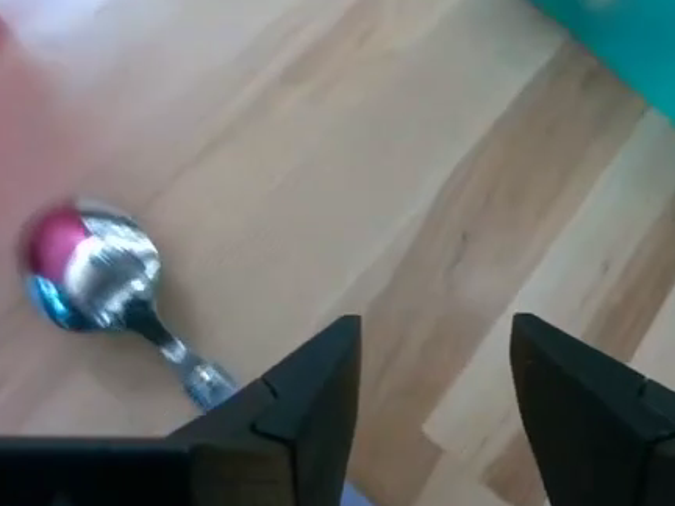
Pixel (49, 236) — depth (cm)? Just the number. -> 16.1
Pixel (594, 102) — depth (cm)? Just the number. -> 19.9
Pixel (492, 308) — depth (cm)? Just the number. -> 17.0
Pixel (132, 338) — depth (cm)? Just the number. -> 16.0
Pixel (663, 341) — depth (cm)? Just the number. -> 17.0
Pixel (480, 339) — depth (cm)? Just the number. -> 16.7
